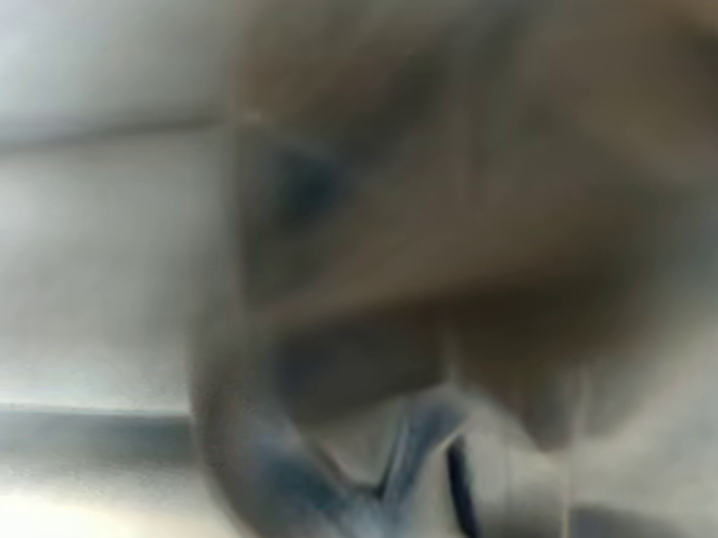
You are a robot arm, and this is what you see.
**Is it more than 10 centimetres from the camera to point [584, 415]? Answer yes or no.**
Yes

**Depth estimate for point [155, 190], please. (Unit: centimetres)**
12.1

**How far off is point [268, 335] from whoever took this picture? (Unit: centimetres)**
12.5

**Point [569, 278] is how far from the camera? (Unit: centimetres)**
12.1

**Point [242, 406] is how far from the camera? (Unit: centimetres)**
12.8

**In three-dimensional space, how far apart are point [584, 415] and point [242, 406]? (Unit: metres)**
0.058

